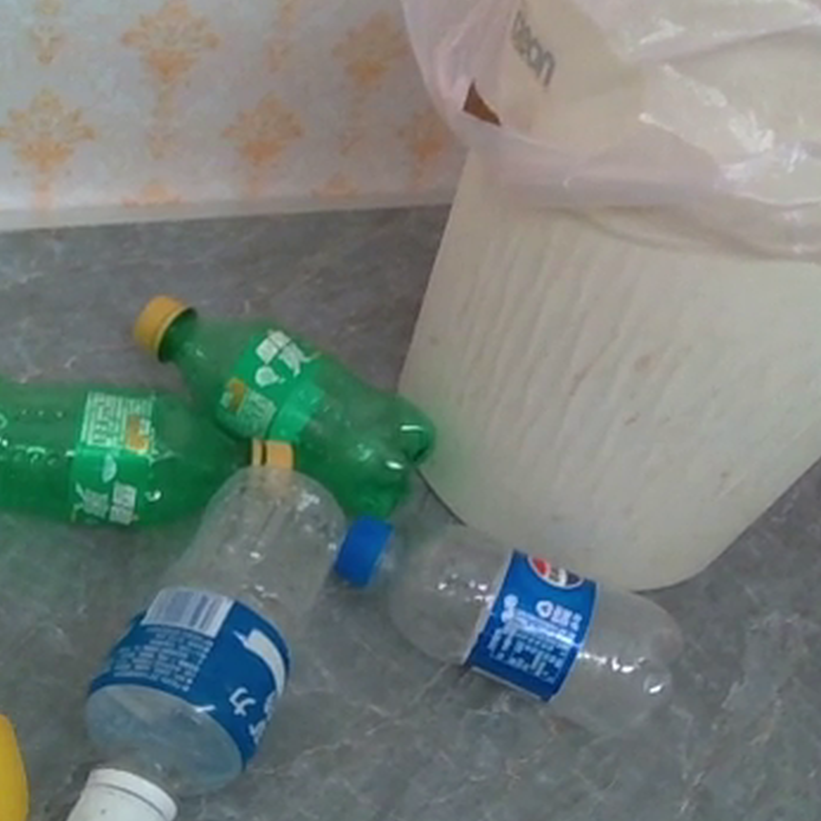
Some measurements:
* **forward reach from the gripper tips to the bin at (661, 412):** 28.9 cm.
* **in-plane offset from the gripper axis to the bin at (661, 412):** 8.0 cm to the right; 10.0 cm down.
